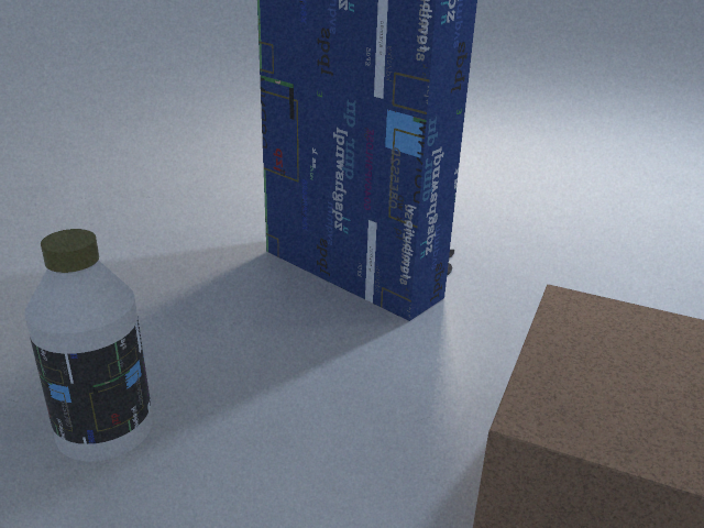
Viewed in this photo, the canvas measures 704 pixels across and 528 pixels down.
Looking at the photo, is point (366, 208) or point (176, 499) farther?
point (366, 208)

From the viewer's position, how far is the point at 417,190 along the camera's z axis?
0.526m

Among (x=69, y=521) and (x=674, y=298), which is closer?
(x=69, y=521)

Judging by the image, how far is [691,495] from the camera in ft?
0.988

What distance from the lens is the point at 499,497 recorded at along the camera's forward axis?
349 mm

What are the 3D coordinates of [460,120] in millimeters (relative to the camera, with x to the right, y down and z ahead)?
(85, -113, 532)

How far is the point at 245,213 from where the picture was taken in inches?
30.14

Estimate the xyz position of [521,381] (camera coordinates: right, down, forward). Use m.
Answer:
(0.092, 0.063, 0.367)

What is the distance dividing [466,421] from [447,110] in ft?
0.755

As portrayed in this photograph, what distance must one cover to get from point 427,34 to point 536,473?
299 millimetres

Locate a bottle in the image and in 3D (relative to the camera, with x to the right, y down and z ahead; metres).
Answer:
(88,351), at (-0.153, 0.051, 0.394)

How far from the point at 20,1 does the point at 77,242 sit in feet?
6.605

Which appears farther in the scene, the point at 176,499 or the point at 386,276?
the point at 386,276

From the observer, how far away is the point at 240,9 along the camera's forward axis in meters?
2.033

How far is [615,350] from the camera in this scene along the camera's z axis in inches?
15.55

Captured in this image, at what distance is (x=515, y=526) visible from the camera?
0.353 metres

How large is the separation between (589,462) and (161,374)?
1.051 feet

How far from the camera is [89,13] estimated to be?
189.1 cm
